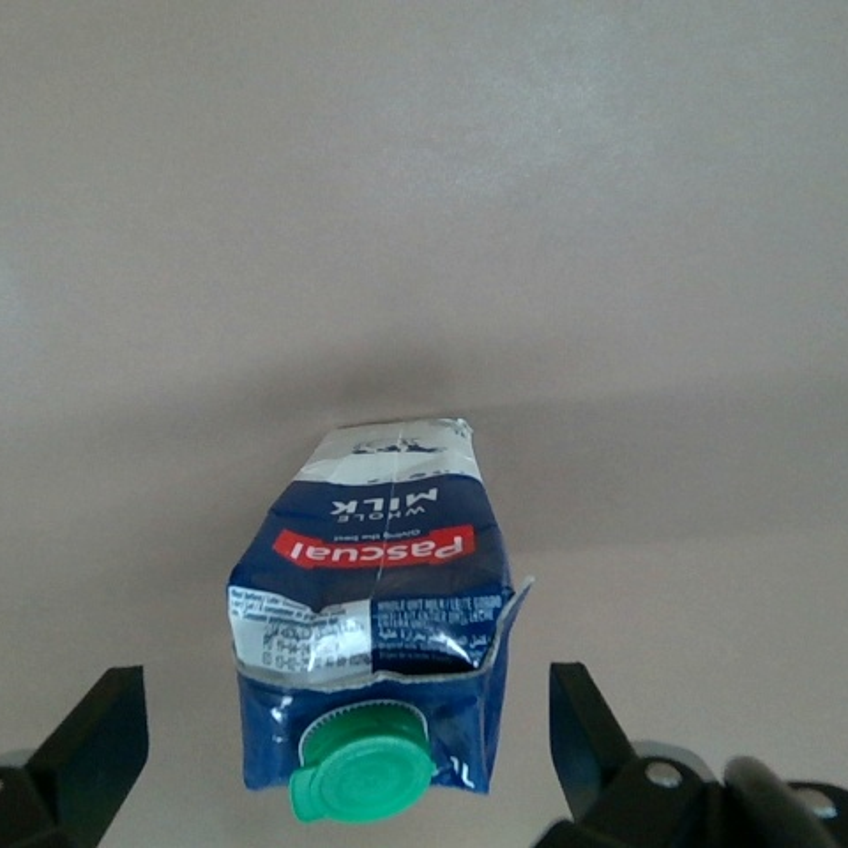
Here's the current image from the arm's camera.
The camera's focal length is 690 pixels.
<question>I need to line up with the dark-blue milk carton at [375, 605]. How far sideways? Reply in plain English.</question>
<answer>Estimate: 0.7 cm to the right.</answer>
